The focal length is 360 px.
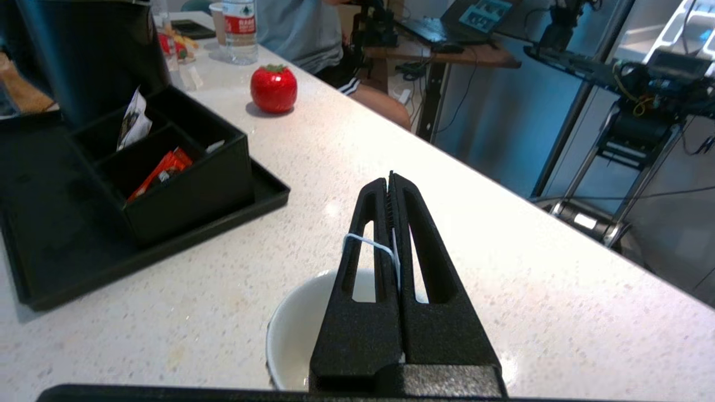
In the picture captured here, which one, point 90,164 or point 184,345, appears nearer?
point 184,345

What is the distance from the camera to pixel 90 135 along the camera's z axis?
38.7 cm

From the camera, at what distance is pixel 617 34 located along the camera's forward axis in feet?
3.954

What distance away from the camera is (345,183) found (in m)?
0.448

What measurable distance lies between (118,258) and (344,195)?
0.234 metres

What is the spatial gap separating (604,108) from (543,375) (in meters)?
1.322

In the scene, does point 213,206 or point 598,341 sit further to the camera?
point 213,206

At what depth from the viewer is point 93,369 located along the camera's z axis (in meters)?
0.250

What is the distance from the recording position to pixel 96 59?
0.379m

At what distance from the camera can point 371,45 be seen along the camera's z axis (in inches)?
46.63

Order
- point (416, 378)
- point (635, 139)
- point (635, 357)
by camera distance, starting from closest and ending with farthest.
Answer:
point (416, 378) → point (635, 357) → point (635, 139)

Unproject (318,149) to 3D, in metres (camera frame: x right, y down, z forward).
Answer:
(-0.057, -0.072, 0.510)

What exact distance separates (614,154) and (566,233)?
80.7 cm

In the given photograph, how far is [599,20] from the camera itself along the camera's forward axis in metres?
1.193

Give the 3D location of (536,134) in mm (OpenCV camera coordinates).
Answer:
(719, -267, 1451)

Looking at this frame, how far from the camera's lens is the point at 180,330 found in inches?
10.97

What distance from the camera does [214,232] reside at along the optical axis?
1.176 ft

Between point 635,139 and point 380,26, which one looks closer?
point 635,139

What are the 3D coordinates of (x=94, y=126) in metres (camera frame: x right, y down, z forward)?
(-0.285, -0.080, 0.386)

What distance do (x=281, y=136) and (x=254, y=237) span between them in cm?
21.4

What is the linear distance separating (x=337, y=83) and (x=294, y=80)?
636mm

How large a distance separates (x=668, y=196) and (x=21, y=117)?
64.10 inches

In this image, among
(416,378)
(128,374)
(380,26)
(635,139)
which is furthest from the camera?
(380,26)
